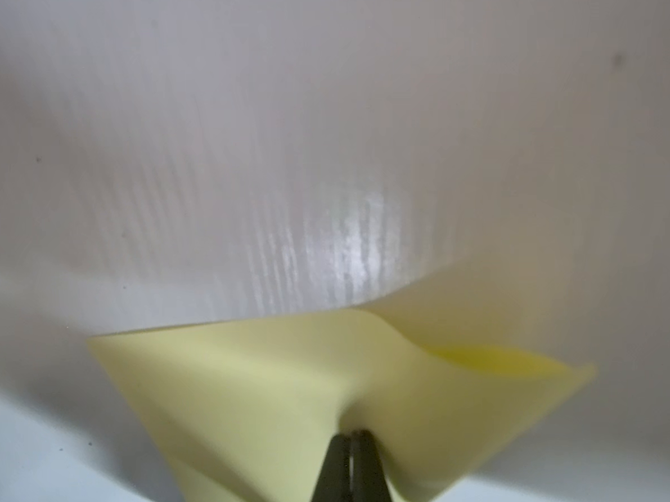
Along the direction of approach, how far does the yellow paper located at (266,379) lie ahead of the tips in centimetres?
about 0.8cm

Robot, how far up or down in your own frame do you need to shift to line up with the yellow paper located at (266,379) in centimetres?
1.7cm up

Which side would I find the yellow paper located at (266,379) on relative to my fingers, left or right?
left

